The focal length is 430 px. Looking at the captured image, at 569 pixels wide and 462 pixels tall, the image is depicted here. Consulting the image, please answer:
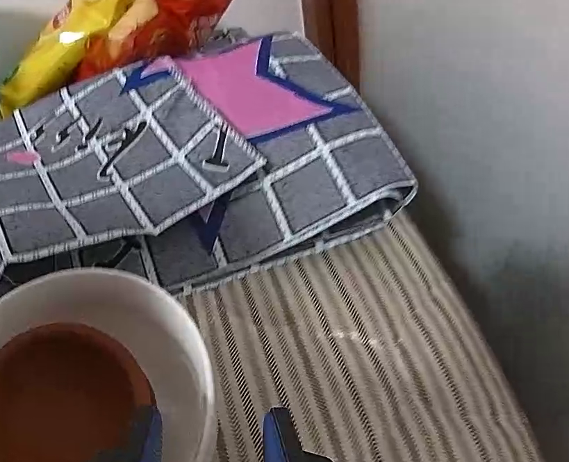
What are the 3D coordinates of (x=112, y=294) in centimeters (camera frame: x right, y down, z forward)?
(-6.8, 2.4, 15.9)

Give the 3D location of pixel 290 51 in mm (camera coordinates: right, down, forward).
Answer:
(9, -129, 290)

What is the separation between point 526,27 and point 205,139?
23.5 centimetres

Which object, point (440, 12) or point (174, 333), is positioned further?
point (440, 12)

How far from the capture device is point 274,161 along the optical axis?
25.0 cm

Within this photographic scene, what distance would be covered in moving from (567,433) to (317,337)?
25.8 cm

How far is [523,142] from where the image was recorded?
28.4 cm

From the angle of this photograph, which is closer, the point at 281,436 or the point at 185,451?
the point at 281,436

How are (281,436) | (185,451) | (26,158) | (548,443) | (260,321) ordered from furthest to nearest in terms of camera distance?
(548,443) → (26,158) → (260,321) → (185,451) → (281,436)

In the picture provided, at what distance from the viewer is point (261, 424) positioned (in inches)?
6.79

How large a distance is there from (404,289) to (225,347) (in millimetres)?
100

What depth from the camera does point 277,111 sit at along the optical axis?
0.261 m

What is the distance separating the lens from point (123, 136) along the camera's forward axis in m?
0.258

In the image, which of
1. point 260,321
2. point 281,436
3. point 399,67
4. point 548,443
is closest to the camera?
point 281,436

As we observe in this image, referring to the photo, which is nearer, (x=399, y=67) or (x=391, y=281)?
(x=391, y=281)

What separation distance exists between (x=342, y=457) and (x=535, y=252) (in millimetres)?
239

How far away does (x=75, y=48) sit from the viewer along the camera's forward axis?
0.317 meters

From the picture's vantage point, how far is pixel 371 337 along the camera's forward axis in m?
0.203

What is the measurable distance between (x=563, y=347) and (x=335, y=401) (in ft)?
0.732

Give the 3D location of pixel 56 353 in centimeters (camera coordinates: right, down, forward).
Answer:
(-8.6, 4.4, 14.0)

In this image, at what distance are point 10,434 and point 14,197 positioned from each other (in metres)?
0.136

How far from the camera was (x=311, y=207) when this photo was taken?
0.232 meters

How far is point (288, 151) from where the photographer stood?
25.0cm
